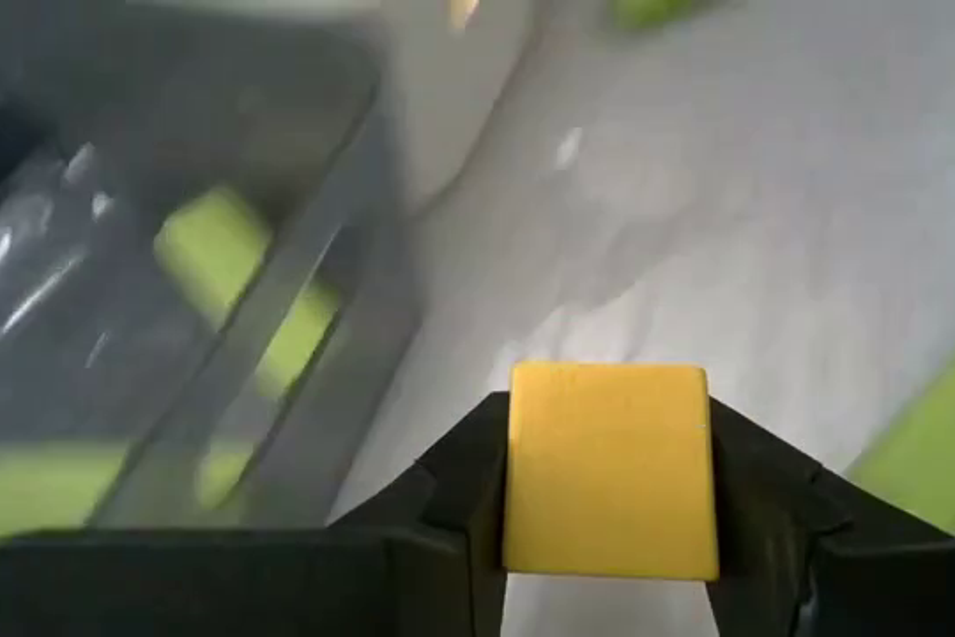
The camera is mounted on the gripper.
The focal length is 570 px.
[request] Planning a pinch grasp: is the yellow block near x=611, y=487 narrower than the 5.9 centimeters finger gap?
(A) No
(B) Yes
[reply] B
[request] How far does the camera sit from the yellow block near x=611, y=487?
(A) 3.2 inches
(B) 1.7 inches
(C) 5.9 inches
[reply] A
